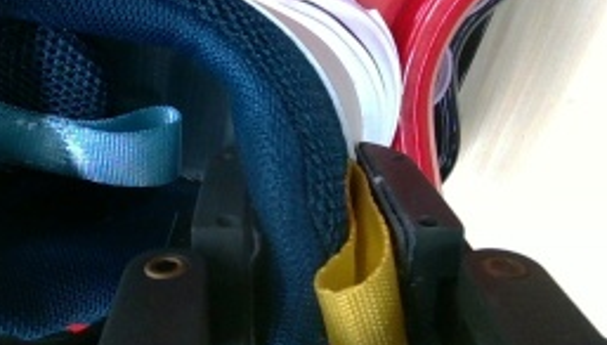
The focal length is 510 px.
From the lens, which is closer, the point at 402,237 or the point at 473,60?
the point at 402,237

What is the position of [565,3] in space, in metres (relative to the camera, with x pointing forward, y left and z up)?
(0.427, -0.210, 0.137)

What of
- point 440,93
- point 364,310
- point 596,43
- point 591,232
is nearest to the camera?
point 364,310

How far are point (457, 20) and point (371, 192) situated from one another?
98mm

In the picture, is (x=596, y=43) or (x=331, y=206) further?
(x=596, y=43)

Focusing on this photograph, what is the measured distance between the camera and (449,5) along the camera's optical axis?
16.3 centimetres

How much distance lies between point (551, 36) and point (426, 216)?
417mm

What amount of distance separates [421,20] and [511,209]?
14.07 inches

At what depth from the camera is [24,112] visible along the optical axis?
0.296 ft

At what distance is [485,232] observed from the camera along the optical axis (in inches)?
19.39

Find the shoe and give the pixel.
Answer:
(112, 107)

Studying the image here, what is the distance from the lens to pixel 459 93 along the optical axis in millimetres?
467

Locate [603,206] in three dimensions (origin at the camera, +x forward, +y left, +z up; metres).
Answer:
(0.459, -0.253, -0.029)

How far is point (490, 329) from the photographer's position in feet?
0.212

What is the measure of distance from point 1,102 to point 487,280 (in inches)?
3.41

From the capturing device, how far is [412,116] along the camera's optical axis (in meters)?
0.176

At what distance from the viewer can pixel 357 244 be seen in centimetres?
8.4

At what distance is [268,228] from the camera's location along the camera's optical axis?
8.1 cm
